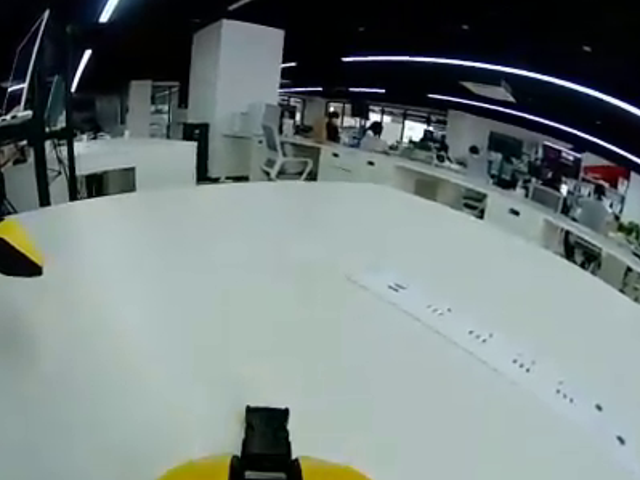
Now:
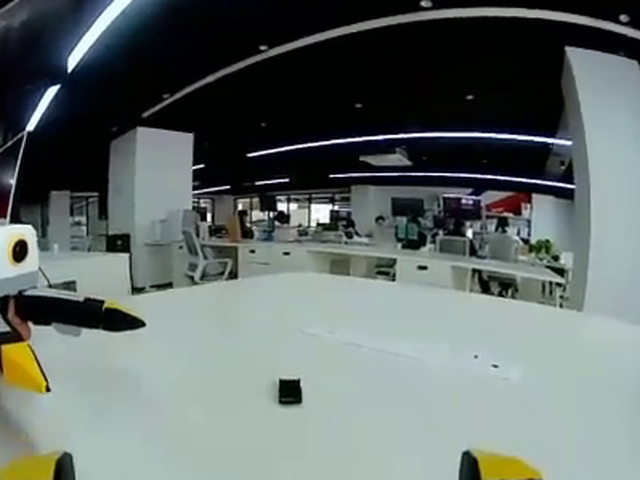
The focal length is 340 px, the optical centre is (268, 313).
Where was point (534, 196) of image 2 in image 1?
[633, 175]
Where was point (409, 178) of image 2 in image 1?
[510, 117]
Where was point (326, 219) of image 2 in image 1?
[419, 137]
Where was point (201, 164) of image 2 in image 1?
[291, 62]
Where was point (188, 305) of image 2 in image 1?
[212, 208]
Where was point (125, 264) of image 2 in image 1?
[193, 153]
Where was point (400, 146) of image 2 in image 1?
[505, 80]
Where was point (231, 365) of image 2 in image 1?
[200, 330]
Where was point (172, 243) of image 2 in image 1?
[252, 136]
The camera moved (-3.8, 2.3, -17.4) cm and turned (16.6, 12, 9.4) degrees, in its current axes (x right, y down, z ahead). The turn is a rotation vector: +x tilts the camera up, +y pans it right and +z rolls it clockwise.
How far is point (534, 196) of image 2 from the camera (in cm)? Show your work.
Match in image 1: (633, 175)
Lens distortion: too large to triangulate
Depth by eye ≈ 378.8 cm
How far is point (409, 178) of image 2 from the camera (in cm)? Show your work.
Match in image 1: (510, 117)
Lens distortion: too large to triangulate
Depth by eye ≈ 467.0 cm
